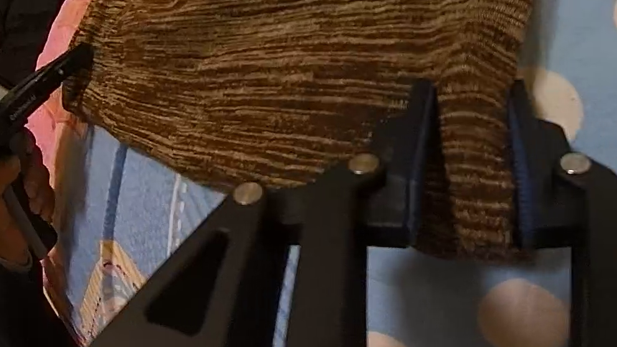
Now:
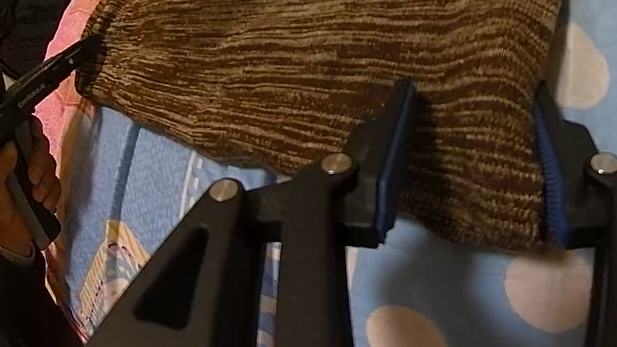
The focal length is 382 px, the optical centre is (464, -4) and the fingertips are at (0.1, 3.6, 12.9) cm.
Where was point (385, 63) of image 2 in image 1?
[363, 83]
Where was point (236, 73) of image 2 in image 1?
[216, 96]
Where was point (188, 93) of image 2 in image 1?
[169, 114]
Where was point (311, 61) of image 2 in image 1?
[288, 81]
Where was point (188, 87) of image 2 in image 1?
[168, 108]
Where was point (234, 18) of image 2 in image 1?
[210, 39]
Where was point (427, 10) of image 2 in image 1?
[402, 28]
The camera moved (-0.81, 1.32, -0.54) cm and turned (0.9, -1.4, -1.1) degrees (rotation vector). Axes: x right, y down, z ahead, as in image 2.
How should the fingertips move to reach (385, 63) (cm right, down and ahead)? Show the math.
In image 1: (363, 83)
Lens distortion: too large to triangulate
Estimated depth ≈ 13.6 cm
Right of the camera = (x - centre x) · depth / focal length = (385 - 464) · 13.6 / 382 = -2.8 cm
Down from the camera = (y - centre y) · depth / focal length = (63 - (-4)) · 13.6 / 382 = 2.4 cm
From the fingertips = (right, down, depth) - fingertips = (-2.8, 2.4, 13.6) - (0.1, 3.6, 12.9) = (-2.9, -1.2, 0.7) cm
Between the fingers? maybe
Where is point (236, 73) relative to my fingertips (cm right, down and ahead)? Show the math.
In image 1: (216, 96)
Lens distortion: too large to triangulate
Estimated depth ≈ 15.9 cm
Right of the camera ≈ -11.1 cm
Down from the camera ≈ 3.7 cm
From the fingertips = (right, down, depth) - fingertips = (-11.1, 3.7, 15.9) - (0.1, 3.6, 12.9) = (-11.2, 0.1, 3.0) cm
Between the fingers? no
